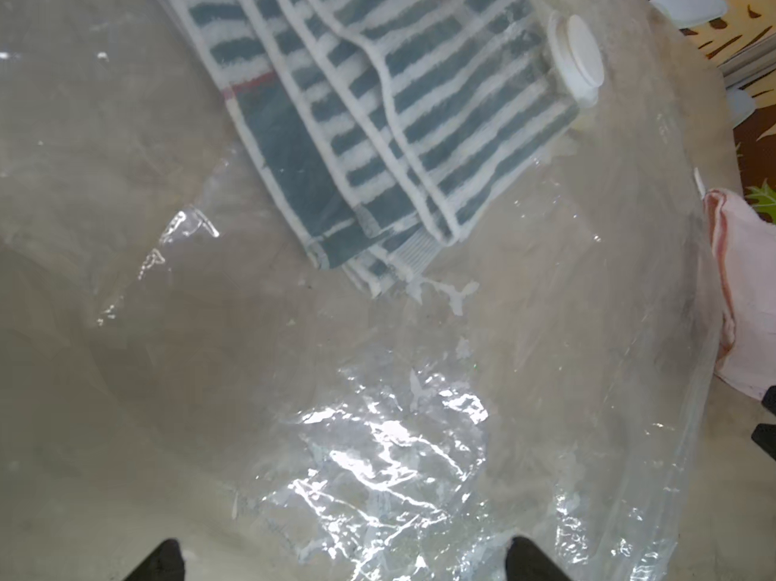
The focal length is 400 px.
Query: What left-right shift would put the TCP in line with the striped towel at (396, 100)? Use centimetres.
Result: right 2.3
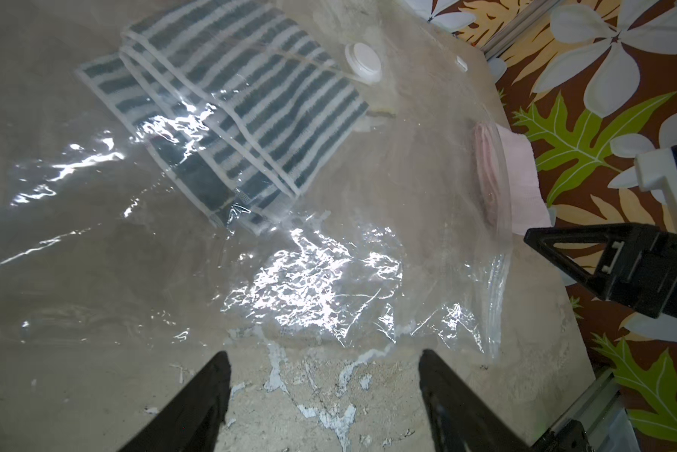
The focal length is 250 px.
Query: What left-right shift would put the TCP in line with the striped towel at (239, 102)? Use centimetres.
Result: left 8.0
